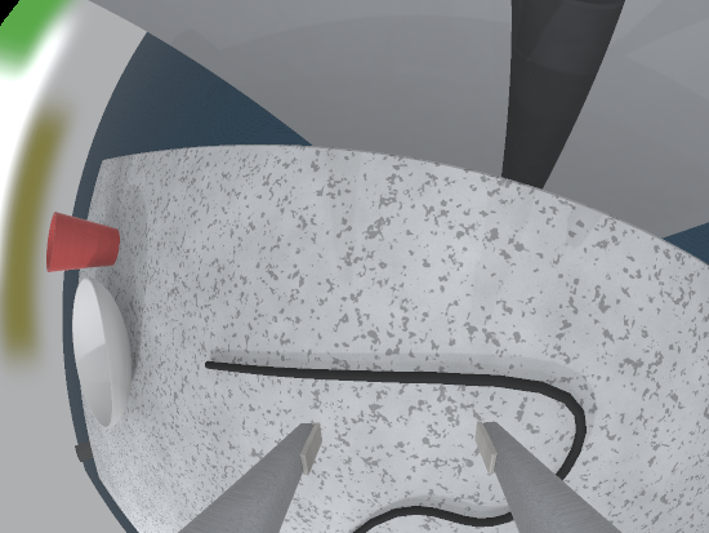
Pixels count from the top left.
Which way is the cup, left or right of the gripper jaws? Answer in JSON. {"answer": "left"}
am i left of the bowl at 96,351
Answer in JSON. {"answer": false}
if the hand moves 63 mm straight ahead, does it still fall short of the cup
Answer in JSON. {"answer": true}
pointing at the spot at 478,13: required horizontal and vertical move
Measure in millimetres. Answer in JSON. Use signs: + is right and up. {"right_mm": 96, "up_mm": 371}
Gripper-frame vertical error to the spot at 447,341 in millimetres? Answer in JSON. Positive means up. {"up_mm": 25}
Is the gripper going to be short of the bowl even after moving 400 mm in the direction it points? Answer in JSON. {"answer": false}
